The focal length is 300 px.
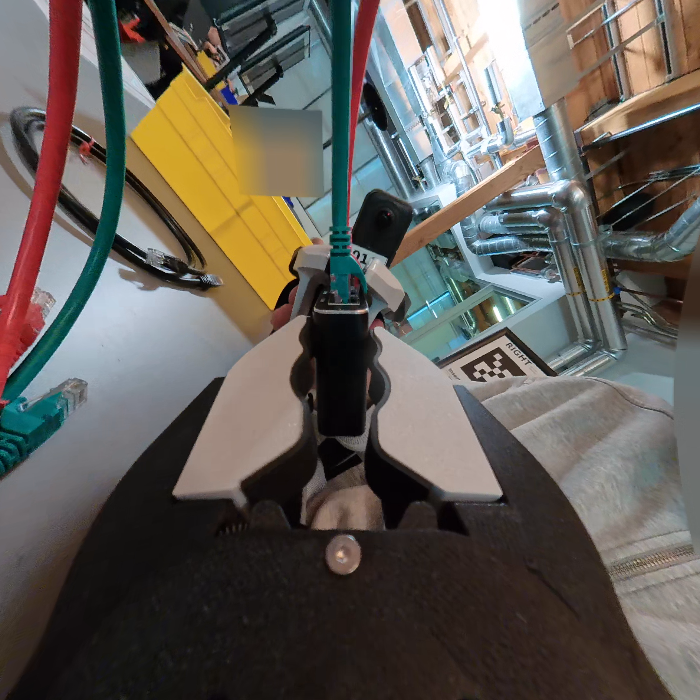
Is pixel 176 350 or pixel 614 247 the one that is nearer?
pixel 176 350

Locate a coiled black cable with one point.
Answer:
[88,220]

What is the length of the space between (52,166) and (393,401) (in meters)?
0.135

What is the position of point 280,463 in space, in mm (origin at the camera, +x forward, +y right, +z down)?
(69, -16, 26)

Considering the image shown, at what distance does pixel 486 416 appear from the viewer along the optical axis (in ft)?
0.268

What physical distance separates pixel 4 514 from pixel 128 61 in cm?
349.9

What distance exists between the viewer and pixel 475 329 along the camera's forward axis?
189.97 inches

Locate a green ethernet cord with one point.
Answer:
[340, 149]

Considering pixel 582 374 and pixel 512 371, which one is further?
pixel 582 374

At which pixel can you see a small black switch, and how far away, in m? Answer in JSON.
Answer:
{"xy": [340, 372], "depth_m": 0.122}

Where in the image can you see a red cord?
(356, 88)

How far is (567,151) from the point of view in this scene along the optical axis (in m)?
2.278

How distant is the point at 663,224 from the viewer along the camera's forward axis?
256.5cm

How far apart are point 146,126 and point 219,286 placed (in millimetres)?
221

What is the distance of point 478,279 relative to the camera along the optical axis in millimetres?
4379

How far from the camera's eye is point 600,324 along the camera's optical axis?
2.660 metres

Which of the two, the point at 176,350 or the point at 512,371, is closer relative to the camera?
the point at 176,350

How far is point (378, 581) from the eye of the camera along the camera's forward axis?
1.84 inches

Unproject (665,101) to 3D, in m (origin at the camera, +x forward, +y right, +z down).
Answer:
(1.877, 1.961, -1.545)

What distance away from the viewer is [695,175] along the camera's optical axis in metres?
2.233

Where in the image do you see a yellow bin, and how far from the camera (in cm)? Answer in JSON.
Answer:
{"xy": [207, 168], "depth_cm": 37.1}

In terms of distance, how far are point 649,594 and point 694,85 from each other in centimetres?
290.6
